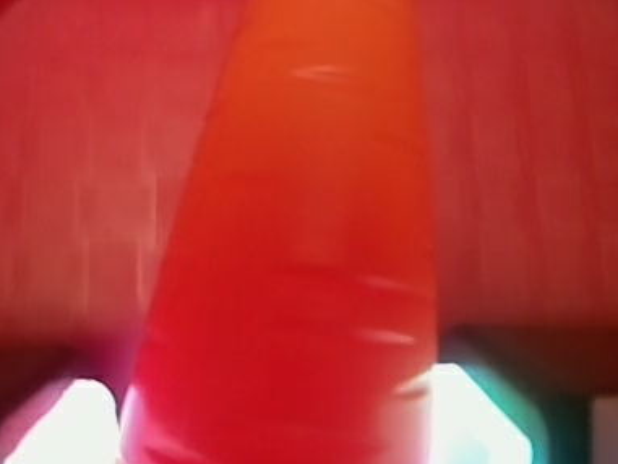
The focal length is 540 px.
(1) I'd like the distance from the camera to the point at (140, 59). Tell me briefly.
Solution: The point at (140, 59) lies at roughly 6.8 cm from the camera.
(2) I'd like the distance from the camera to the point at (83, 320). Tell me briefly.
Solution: The point at (83, 320) lies at roughly 6.6 cm from the camera.
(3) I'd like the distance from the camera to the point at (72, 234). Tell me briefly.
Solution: The point at (72, 234) lies at roughly 6.6 cm from the camera.
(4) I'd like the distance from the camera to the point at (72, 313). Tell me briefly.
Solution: The point at (72, 313) lies at roughly 6.5 cm from the camera.
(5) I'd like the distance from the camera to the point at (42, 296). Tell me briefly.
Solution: The point at (42, 296) lies at roughly 6.5 cm from the camera.
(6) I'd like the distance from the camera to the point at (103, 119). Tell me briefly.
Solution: The point at (103, 119) lies at roughly 6.7 cm from the camera.
